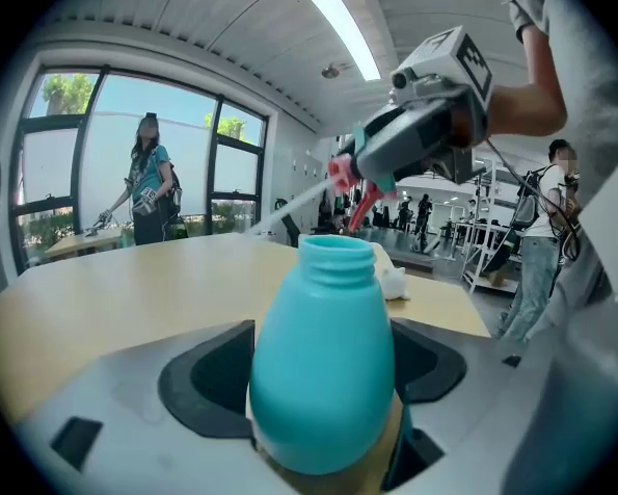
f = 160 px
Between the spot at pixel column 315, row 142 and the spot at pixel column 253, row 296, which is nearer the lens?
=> The spot at pixel column 253, row 296
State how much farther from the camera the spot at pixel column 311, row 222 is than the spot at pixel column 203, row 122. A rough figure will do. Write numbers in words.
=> Five feet
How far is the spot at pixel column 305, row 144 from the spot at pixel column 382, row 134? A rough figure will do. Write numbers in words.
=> Eleven feet
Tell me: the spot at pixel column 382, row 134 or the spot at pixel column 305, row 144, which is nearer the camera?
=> The spot at pixel column 382, row 134
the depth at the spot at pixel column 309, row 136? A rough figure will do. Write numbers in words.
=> Ten feet
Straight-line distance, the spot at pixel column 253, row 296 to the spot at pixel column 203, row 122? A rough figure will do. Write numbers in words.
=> Nine feet
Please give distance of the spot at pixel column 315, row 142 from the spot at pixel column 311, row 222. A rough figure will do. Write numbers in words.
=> Six feet
